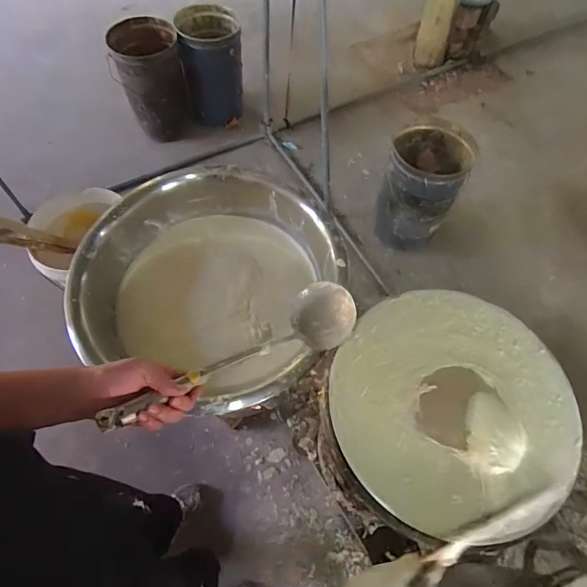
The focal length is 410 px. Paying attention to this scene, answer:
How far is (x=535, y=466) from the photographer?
23.86 inches

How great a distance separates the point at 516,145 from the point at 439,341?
6.418 ft

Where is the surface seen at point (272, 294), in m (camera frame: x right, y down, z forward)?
(-0.050, 0.002, 0.966)

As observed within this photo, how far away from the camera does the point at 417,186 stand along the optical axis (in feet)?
4.832

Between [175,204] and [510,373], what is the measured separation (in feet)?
2.634

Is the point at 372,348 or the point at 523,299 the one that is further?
the point at 523,299

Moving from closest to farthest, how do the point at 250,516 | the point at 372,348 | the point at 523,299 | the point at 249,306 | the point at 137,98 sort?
the point at 372,348 < the point at 249,306 < the point at 250,516 < the point at 523,299 < the point at 137,98

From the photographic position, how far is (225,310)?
3.069 ft

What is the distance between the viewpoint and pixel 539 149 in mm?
2183

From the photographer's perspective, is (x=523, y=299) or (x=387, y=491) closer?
(x=387, y=491)

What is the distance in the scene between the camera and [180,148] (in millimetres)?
2146

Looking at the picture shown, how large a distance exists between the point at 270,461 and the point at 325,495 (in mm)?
210

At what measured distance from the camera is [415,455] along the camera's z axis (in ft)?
2.033

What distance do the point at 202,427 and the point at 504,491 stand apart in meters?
1.036

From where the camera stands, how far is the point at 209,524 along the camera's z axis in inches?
51.23

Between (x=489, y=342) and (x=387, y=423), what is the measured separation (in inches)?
9.09

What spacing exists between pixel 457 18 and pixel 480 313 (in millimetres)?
2287

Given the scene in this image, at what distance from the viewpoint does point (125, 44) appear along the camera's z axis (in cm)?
186.4

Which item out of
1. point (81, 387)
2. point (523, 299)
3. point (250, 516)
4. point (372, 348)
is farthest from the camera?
point (523, 299)

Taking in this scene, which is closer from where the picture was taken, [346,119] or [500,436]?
[500,436]

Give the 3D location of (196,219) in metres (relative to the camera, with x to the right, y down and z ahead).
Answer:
(-0.244, -0.184, 1.035)

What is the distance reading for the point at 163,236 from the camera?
101.1cm

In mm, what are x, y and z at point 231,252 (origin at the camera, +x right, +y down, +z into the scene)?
(-153, -101, 1011)
